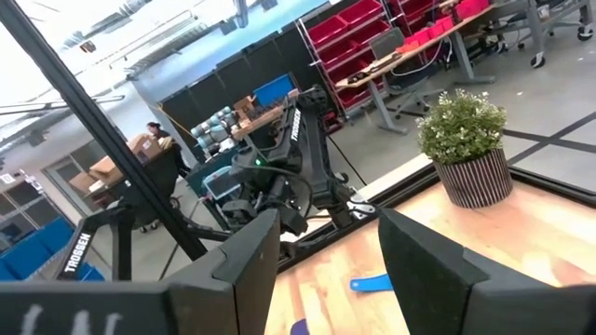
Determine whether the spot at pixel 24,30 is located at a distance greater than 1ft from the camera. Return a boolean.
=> true
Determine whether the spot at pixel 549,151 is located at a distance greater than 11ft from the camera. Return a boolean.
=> false
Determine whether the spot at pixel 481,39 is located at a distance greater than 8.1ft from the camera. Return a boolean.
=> true
